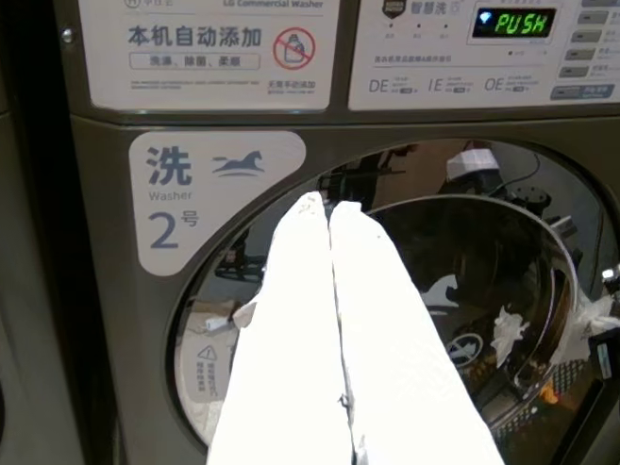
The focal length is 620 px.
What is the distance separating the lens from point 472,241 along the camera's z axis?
69.0cm

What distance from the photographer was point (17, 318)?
64.4 centimetres

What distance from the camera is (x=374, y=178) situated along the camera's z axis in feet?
1.985

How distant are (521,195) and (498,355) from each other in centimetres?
25.5

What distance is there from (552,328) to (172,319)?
0.487 m

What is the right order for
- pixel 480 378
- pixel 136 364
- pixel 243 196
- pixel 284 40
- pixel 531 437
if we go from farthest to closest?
pixel 531 437 → pixel 480 378 → pixel 136 364 → pixel 243 196 → pixel 284 40

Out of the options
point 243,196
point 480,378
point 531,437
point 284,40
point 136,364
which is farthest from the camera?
point 531,437

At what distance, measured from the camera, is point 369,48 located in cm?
51.8

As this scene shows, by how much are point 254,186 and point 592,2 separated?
1.073 ft

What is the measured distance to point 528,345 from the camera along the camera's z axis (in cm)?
82.2

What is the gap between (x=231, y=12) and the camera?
1.576 ft

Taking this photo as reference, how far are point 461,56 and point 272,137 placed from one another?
175mm

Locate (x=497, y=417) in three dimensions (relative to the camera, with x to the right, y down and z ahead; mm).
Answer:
(270, 268, 894)

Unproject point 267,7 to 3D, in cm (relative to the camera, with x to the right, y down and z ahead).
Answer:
(-3.4, -17.4, 48.3)

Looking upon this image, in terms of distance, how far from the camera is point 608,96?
23.68 inches

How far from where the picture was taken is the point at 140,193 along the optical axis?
565 mm

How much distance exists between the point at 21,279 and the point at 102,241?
0.338 feet

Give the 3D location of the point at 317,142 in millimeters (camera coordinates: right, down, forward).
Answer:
(5, -81, 565)

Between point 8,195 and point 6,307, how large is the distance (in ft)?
0.449

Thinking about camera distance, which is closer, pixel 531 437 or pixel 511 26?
pixel 511 26

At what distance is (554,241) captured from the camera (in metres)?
0.719

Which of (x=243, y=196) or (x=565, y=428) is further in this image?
(x=565, y=428)
